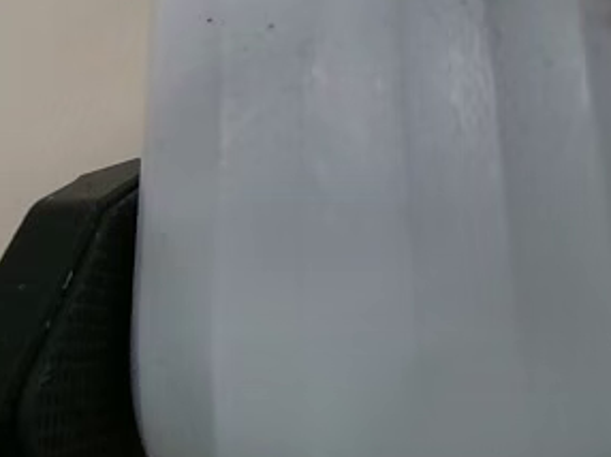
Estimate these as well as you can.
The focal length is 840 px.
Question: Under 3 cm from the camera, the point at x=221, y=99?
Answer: no

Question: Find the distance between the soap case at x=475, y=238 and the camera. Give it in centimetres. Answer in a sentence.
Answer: In this image, the depth of the soap case at x=475, y=238 is roughly 6.5 cm.

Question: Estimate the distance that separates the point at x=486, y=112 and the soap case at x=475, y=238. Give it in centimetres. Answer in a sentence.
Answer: The soap case at x=475, y=238 lies at a distance from the point at x=486, y=112 of about 1.0 cm.

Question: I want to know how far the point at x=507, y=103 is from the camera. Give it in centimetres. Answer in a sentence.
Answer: The scene depth at the point at x=507, y=103 is 6.6 cm.

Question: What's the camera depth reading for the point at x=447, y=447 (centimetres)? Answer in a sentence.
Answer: From the lens, the point at x=447, y=447 is about 6.4 cm away.

